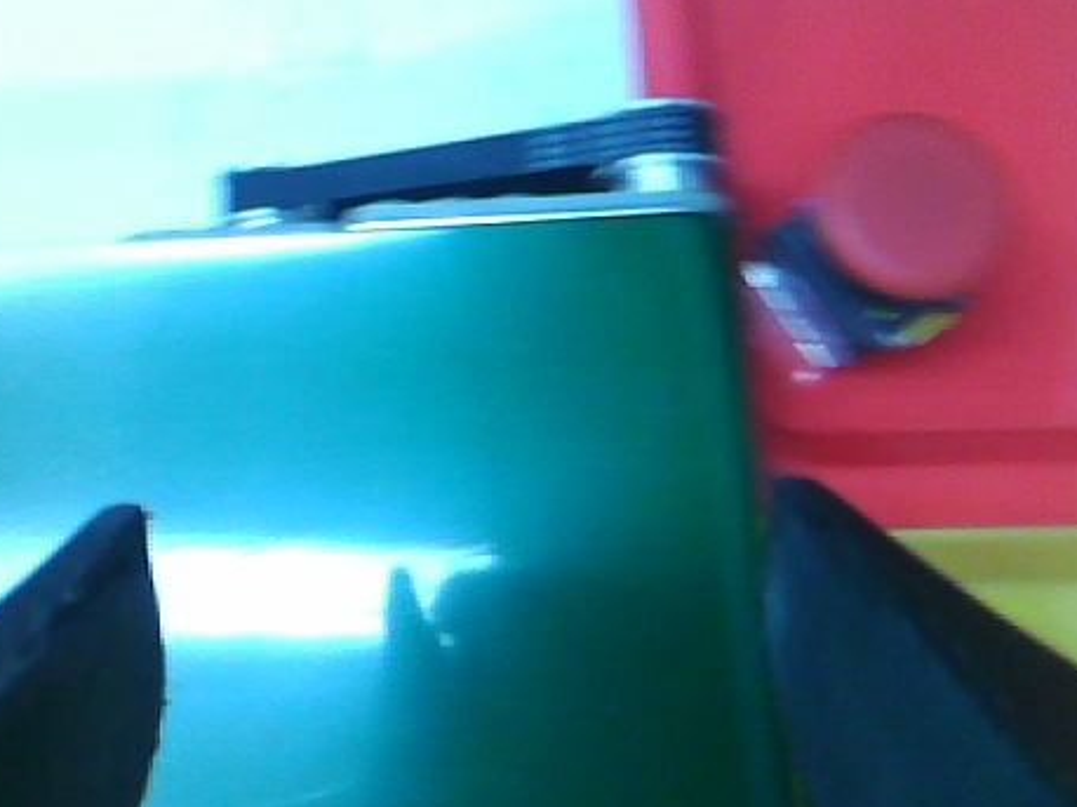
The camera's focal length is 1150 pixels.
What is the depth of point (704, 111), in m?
0.251
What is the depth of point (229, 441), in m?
0.233
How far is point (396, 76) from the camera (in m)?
0.337
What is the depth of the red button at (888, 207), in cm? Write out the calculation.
Physical size ≈ 3.5 cm
Edge pixels: (819, 207), (1005, 207)
Size in the image = 1005 − 819 = 186 px
Distance from the camera = focal length × physical size / size in the image = 1150 × 3.5 / 186 = 21.6 cm
